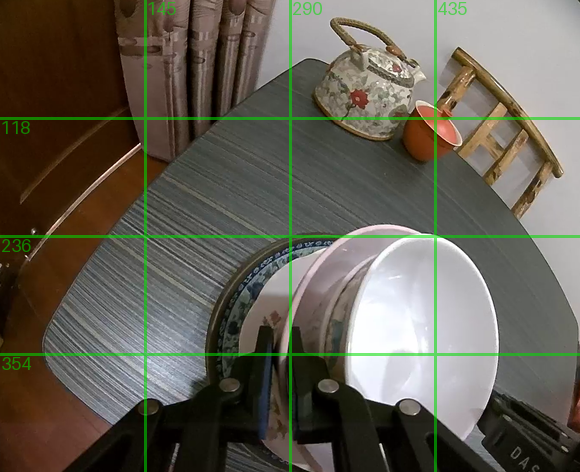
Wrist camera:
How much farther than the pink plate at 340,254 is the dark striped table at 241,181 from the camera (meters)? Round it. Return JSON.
{"value_m": 0.12}

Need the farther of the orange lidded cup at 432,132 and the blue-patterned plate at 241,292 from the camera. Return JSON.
{"value": "orange lidded cup"}

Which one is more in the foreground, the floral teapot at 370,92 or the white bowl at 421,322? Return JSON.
{"value": "white bowl"}

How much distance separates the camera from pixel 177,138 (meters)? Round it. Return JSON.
{"value_m": 0.72}

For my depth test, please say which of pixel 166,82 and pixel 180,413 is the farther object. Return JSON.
{"value": "pixel 166,82"}

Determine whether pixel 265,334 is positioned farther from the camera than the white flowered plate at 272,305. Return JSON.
{"value": false}

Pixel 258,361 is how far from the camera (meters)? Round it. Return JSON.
{"value_m": 0.09}

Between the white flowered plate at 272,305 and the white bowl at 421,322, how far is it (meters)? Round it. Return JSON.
{"value_m": 0.10}

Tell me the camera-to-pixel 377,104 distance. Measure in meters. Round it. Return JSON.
{"value_m": 0.29}

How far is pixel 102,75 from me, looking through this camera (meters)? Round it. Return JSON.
{"value_m": 0.47}

